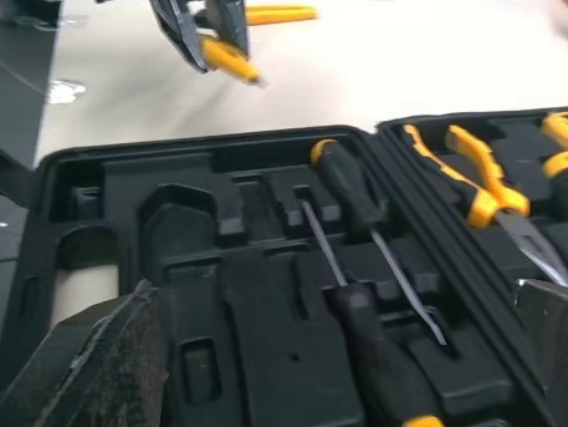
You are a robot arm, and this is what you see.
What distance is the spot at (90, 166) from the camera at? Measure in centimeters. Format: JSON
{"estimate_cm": 29.0}
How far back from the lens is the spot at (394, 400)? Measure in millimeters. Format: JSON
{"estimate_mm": 168}
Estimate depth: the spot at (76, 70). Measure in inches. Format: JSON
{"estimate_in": 17.7}
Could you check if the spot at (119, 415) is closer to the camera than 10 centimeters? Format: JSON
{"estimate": true}
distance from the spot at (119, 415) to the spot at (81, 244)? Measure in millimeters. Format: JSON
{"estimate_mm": 187}
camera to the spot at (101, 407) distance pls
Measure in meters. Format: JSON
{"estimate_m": 0.064}
